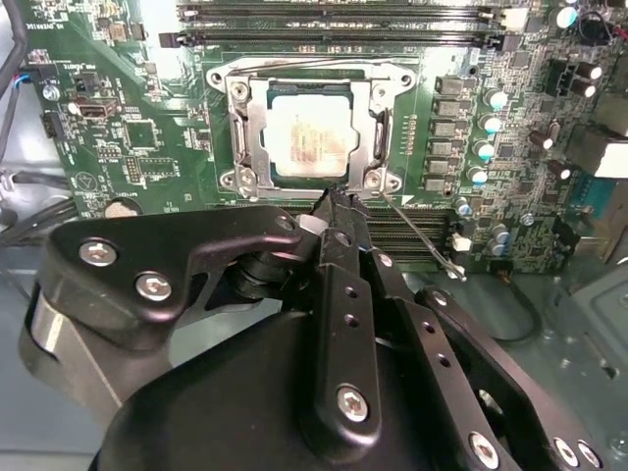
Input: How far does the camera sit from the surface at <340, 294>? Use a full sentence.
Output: From the viewpoint of this photo, the surface at <340, 294> is 0.089 m away.
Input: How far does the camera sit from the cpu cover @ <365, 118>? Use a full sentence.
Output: From the viewpoint of this photo, the cpu cover @ <365, 118> is 0.193 m away.
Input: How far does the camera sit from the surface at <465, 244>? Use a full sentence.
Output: From the viewpoint of this photo, the surface at <465, 244> is 0.219 m away.
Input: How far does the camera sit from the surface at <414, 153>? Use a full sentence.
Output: From the viewpoint of this photo, the surface at <414, 153> is 0.210 m away.
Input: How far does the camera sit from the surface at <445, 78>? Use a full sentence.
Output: From the viewpoint of this photo, the surface at <445, 78> is 0.187 m away.
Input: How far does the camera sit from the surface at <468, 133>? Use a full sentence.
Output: From the viewpoint of this photo, the surface at <468, 133> is 0.204 m away.
